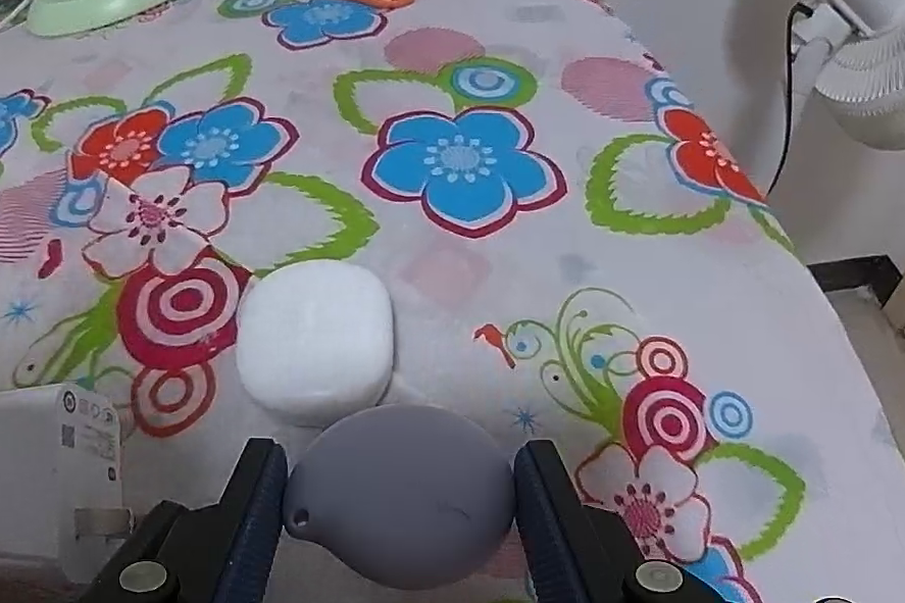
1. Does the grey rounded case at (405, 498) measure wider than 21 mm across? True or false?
True.
